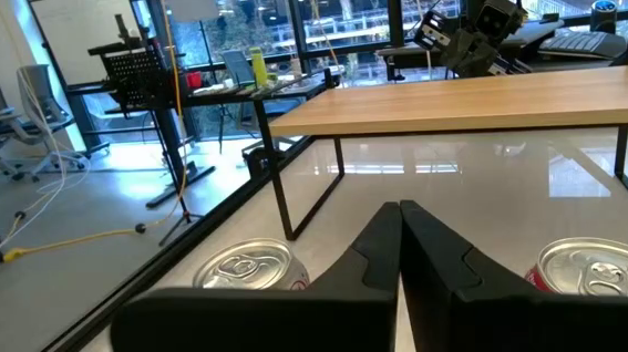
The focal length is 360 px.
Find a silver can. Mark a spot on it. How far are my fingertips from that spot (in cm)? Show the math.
Where the fingertips would meet: pixel (387, 219), depth ~ 11.0 cm
Silver can: pixel (256, 265), depth ~ 19.2 cm
Ahead = object depth - fingertip depth = 19.2 - 11.0 = 8.2 cm
Right of the fingertips ~ -6.3 cm
Down from the fingertips ~ 3.9 cm
Straight-line distance = sqrt(ahead**2 + right**2 + down**2) = sqrt(8.2**2 + (-6.3)**2 + 3.9**2) = 11.1 cm
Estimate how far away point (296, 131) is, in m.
0.383
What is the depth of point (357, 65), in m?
3.451
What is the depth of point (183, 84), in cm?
228.4
